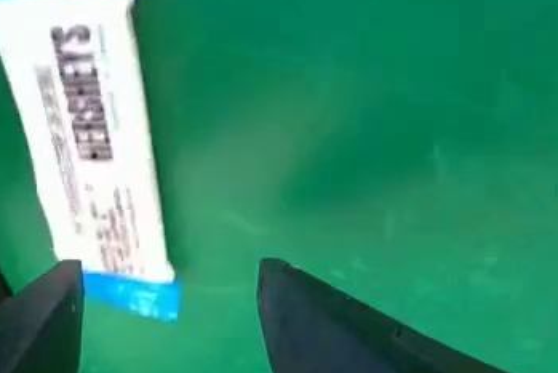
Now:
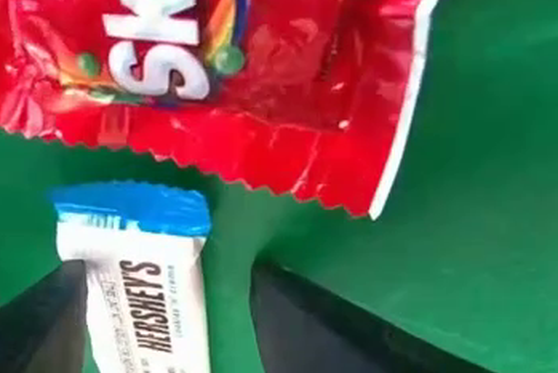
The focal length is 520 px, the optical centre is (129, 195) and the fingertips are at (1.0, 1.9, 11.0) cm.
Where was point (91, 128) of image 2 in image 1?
out of view
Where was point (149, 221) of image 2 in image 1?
out of view
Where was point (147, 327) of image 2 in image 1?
[86, 124]
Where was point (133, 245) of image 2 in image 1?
[62, 5]
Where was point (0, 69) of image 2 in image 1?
out of view
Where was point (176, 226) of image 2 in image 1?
out of view
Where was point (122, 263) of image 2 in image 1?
[53, 32]
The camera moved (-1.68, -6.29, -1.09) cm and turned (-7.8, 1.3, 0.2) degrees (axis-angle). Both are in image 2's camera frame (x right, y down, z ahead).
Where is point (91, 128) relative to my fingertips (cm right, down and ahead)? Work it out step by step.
Match in image 1: out of view, so can't triangulate
Depth by eye ≈ 9.0 cm
Right of the camera = (x − centre x) × depth ÷ focal length = (91 − 129) × 9.0 ÷ 520 = -0.7 cm
Down from the camera = (y − centre y) × depth ÷ focal length = (128 − 195) × 9.0 ÷ 520 = -1.2 cm
Offset = (right, down, depth) − fingertips = (-0.7, -1.2, 9.0) − (1.0, 1.9, 11.0) = (-1.7, -3.1, -2.0) cm
Between the fingers? no
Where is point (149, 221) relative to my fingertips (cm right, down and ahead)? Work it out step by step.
Match in image 1: out of view, so can't triangulate
Depth by eye ≈ 10.4 cm
Right of the camera = (x − centre x) × depth ÷ focal length = (149 − 129) × 10.4 ÷ 520 = 0.4 cm
Down from the camera = (y − centre y) × depth ÷ focal length = (221 − 195) × 10.4 ÷ 520 = 0.5 cm
Offset = (right, down, depth) − fingertips = (0.4, 0.5, 10.4) − (1.0, 1.9, 11.0) = (-0.6, -1.4, -0.6) cm
Between the fingers? maybe
